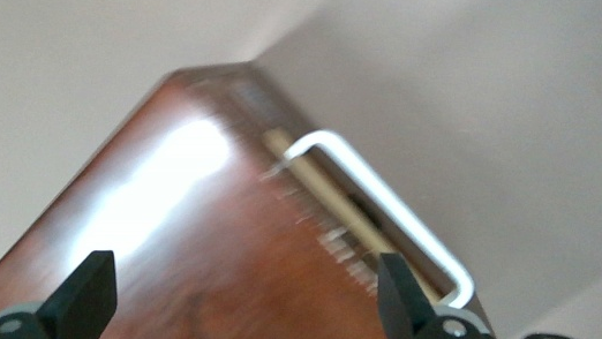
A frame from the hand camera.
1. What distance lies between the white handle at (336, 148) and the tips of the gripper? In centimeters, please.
I estimate 16.7 centimeters.
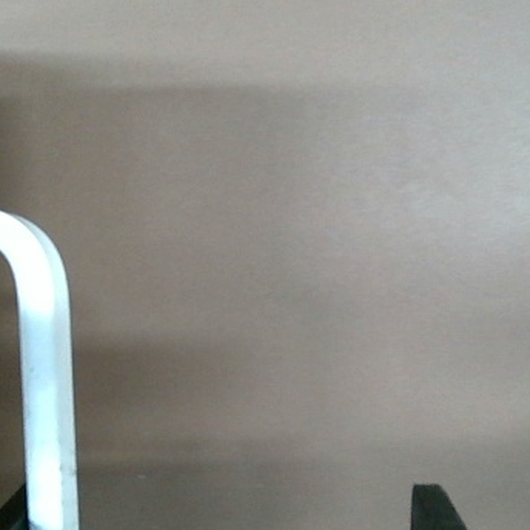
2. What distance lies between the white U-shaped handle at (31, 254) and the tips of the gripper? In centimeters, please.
I estimate 9.2 centimeters.
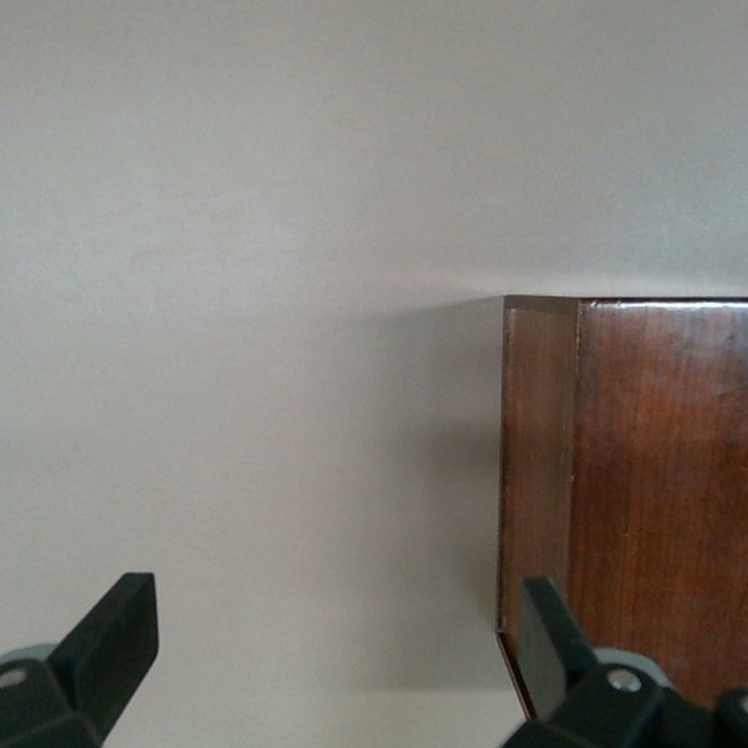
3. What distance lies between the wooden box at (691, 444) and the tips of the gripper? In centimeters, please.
I estimate 31.0 centimeters.
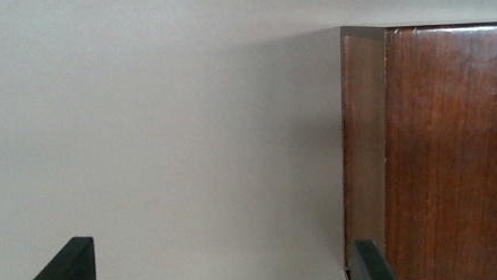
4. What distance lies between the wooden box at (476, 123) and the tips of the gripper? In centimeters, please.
I estimate 29.5 centimeters.
